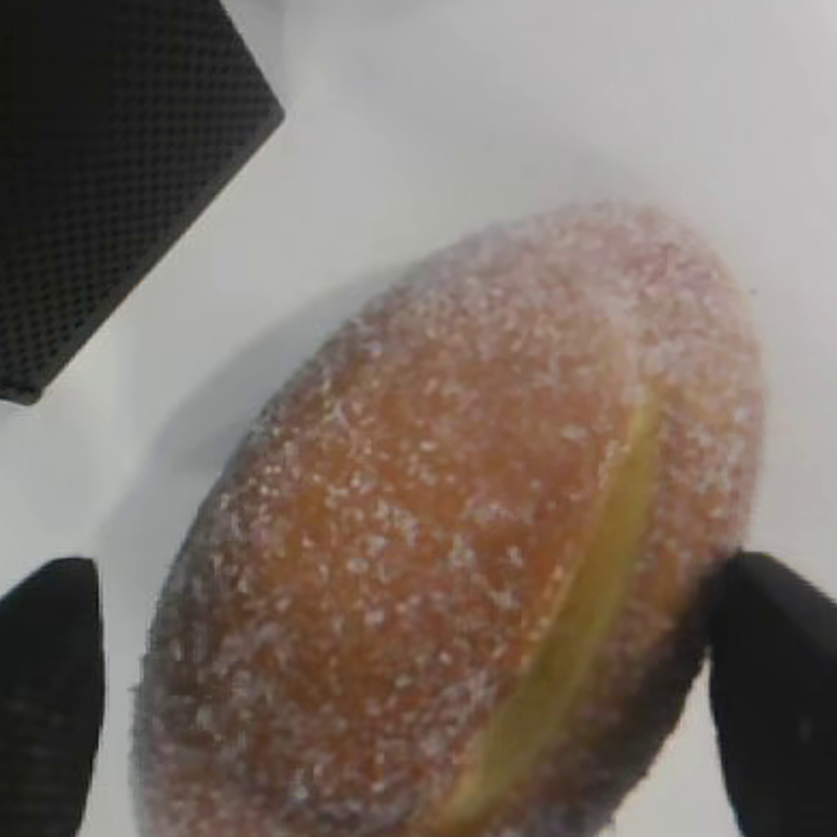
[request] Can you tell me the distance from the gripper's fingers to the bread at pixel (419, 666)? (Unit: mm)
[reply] 10
